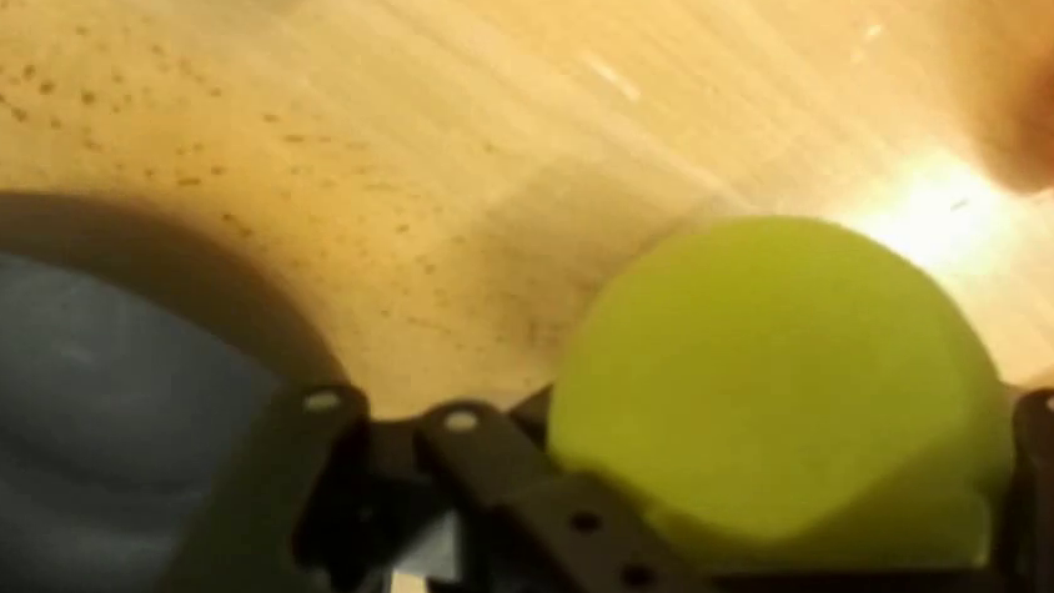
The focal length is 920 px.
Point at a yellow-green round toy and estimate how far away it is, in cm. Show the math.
Location: (777, 375)
Endpoints: (552, 395), (1008, 395)
Size in pixels = 1008 - 552 = 456 px
Actual size ≈ 5.7 cm
Depth = focal length · actual size / size in pixels = 920 · 5.7 / 456 = 11.5 cm
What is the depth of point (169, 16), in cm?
20.6
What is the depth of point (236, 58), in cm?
21.2
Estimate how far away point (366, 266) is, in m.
0.244
